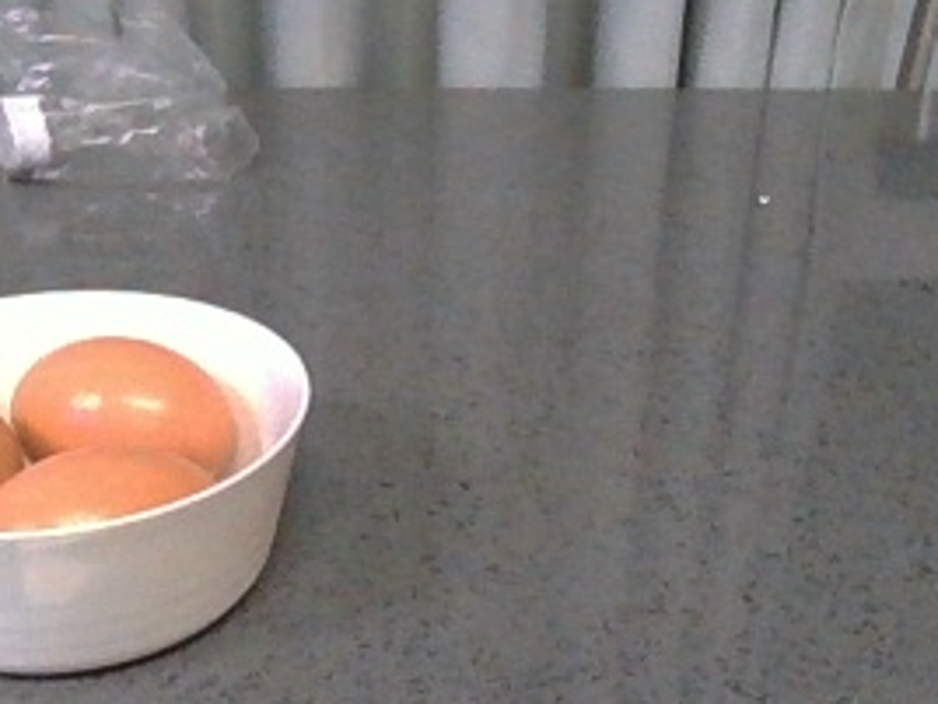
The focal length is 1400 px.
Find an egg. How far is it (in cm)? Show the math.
Position in the image: (96, 394)
Edge pixels: (16, 391), (232, 412)
Apparent size = sqrt((232 - 16)**2 + (412 - 391)**2) = 217 px
Real size ~ 5.5 cm
Distance from the camera = focal length * real size / apparent size = 1400 * 5.5 / 217 = 35.5 cm
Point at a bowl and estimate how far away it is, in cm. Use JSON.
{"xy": [26, 604], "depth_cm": 28.8}
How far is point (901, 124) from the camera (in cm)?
68.3
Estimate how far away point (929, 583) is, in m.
0.35
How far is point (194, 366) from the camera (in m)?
0.36
